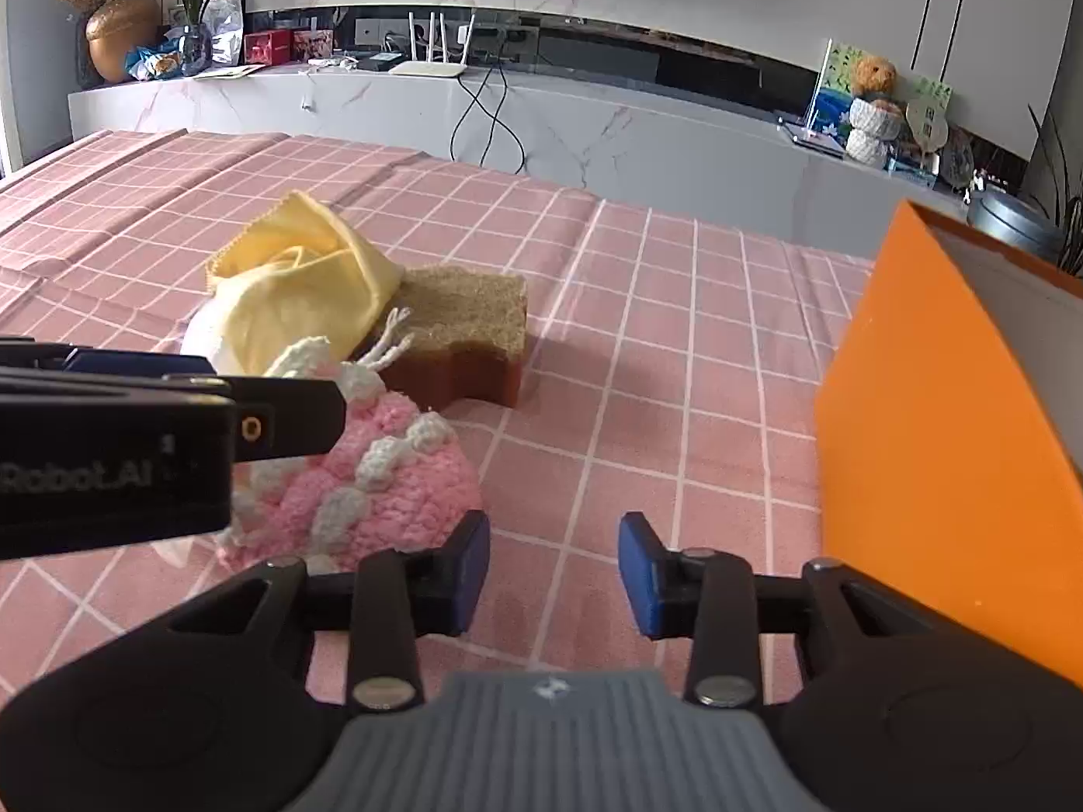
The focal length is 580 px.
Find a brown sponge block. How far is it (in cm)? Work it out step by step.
Position in the image: (468, 317)
Endpoints: (397, 332), (526, 347)
Span in the image = √((526 - 397)² + (347 - 332)²) = 130 px
True span ≈ 5.3 cm
Distance from the camera = focal length · true span / span in the image = 580 · 5.3 / 130 = 23.6 cm
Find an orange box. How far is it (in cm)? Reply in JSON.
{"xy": [981, 373], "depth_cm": 12.5}
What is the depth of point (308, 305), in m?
0.222
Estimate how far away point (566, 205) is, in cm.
44.6
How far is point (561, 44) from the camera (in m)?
1.454
